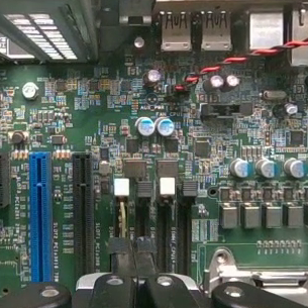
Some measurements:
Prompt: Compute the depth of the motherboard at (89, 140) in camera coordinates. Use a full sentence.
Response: The motherboard at (89, 140) is at a depth of 19.1 cm.

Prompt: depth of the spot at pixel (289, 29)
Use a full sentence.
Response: Along the camera's viewing axis, the spot at pixel (289, 29) is 16.8 cm out.

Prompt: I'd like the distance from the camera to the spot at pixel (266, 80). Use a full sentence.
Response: The depth of the spot at pixel (266, 80) is 19.7 cm.

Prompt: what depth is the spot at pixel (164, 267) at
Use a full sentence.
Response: Relative to the camera, the spot at pixel (164, 267) sits at a depth of 19.8 cm.

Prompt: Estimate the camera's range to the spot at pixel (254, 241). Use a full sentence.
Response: The spot at pixel (254, 241) appears at a camera distance of 20.4 cm.

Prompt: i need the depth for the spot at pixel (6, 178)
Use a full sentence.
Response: In this image, the depth of the spot at pixel (6, 178) is roughly 18.4 cm.

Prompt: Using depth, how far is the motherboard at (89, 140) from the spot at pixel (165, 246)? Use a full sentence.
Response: The distance from the motherboard at (89, 140) to the spot at pixel (165, 246) is 6.3 cm.

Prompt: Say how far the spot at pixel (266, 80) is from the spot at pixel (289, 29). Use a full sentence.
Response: From the spot at pixel (266, 80) to the spot at pixel (289, 29) it is 3.3 cm.

